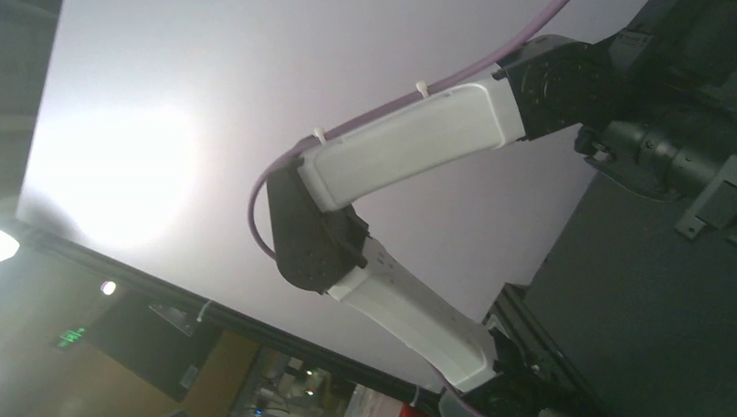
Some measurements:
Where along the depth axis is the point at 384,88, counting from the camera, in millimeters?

680 millimeters

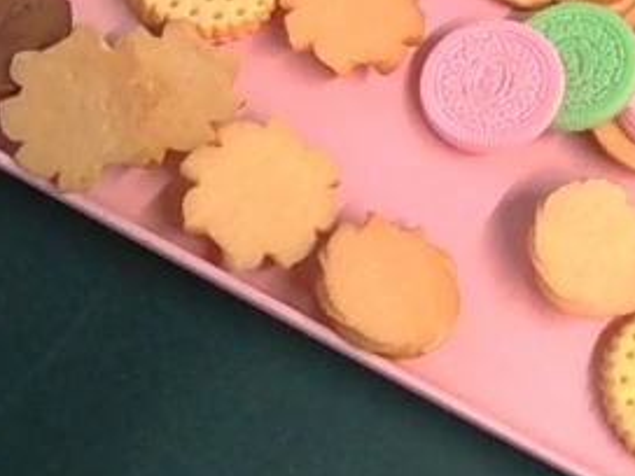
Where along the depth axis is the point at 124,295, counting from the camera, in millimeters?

282 millimeters

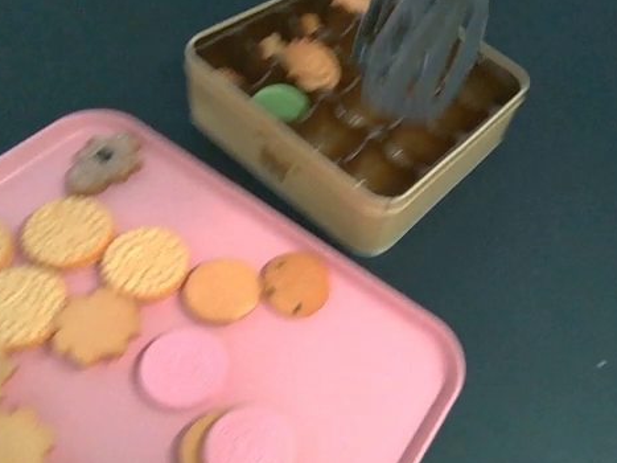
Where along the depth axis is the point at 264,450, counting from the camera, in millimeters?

287 millimeters

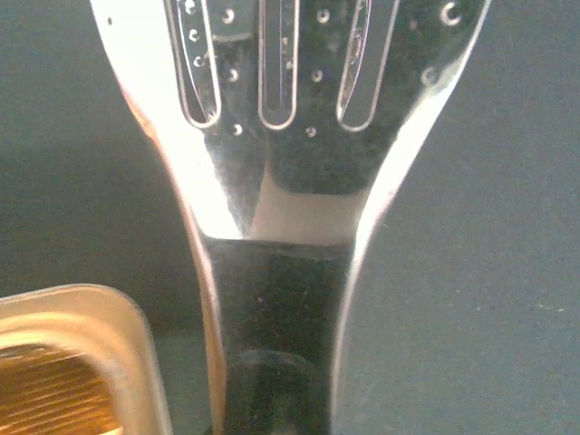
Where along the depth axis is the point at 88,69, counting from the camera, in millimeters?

127 millimeters

